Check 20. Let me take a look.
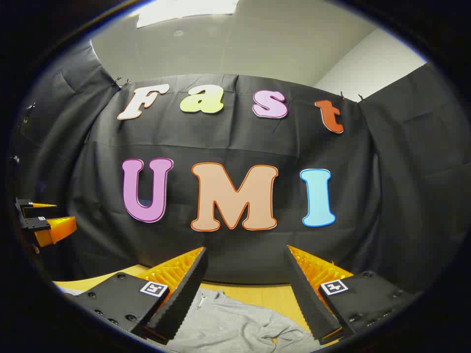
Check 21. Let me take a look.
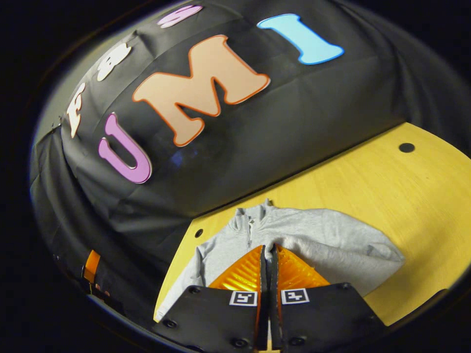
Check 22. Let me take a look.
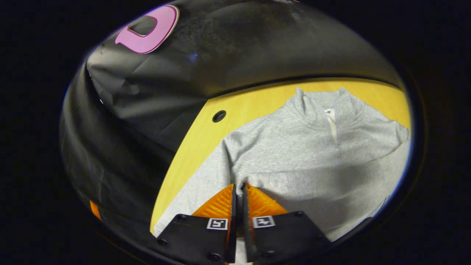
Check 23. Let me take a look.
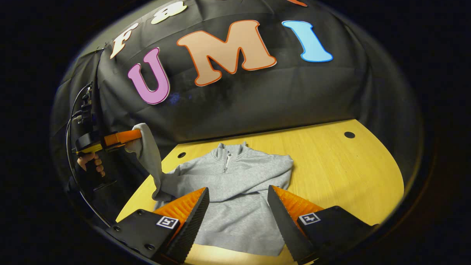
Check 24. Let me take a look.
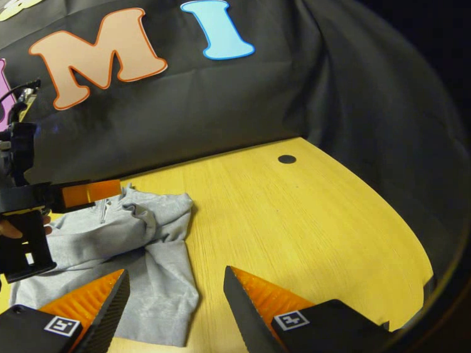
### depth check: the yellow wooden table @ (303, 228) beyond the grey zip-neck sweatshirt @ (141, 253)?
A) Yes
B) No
A

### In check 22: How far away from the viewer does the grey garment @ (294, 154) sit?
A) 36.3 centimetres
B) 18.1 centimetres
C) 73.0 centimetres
B

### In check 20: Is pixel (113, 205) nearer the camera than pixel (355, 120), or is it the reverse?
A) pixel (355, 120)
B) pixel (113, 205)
B

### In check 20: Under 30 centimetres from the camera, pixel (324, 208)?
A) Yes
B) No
B

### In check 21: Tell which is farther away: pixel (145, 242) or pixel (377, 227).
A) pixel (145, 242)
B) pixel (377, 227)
A

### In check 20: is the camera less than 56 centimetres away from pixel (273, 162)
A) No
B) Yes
A

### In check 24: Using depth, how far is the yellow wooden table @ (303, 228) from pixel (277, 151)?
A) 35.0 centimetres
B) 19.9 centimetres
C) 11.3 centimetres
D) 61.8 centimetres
A

